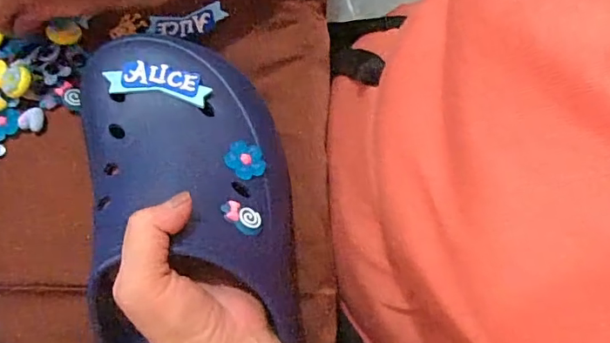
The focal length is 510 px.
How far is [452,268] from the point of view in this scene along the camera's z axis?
240 mm

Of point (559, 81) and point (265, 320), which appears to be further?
point (265, 320)

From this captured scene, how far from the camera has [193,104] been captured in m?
0.32

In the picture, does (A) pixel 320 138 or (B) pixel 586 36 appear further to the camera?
(A) pixel 320 138

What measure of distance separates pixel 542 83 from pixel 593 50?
0.064 feet

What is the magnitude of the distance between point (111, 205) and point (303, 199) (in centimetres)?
13.5

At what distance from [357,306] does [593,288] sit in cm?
23.1

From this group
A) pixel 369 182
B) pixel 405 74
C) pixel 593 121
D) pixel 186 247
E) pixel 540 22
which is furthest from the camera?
pixel 369 182

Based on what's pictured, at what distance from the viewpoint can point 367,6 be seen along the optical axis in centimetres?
115.7

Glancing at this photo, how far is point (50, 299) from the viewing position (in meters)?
0.34

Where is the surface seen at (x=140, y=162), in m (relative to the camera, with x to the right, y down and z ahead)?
(-0.097, -0.005, 0.300)

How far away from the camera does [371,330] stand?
0.39 m

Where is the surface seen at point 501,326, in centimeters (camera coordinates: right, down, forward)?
(8.5, 6.7, 21.6)

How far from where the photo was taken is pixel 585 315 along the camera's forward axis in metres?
0.18

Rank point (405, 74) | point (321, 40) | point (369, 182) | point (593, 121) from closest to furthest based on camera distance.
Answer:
1. point (593, 121)
2. point (405, 74)
3. point (369, 182)
4. point (321, 40)

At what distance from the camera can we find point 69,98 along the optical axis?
0.38 meters

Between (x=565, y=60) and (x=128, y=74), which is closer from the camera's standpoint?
(x=565, y=60)

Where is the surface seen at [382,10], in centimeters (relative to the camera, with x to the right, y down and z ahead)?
(17.4, -36.4, 115.1)

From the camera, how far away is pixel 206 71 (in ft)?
1.07

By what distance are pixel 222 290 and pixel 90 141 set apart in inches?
4.93

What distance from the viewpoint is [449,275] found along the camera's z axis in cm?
24.4

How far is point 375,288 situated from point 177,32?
24.4 centimetres
